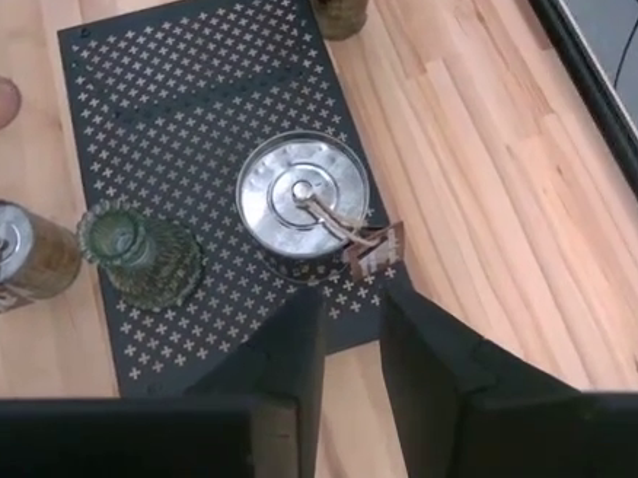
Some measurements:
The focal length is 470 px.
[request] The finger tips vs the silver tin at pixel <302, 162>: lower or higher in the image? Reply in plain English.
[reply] In the image, the finger tips appear lower than the silver tin at pixel <302, 162>.
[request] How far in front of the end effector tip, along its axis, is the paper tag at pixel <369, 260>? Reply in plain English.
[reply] Along the gripper's pointing direction, the paper tag at pixel <369, 260> lies ahead of the fingertips by 15.0 cm.
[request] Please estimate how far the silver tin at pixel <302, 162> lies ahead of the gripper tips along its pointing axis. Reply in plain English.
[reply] Looking down the gripper's axis, the fingertips are behind the silver tin at pixel <302, 162> by 17.3 cm.
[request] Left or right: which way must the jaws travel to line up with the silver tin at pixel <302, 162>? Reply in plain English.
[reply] Relative to the end effector, the silver tin at pixel <302, 162> falls on the left.
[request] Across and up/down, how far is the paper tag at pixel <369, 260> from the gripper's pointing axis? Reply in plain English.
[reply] The alignment correction needed for the paper tag at pixel <369, 260> in gripper coordinates is 2.4 cm right and 6.2 cm down.
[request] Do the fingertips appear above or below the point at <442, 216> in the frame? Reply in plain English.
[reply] The fingertips appear below the point at <442, 216> in the frame.
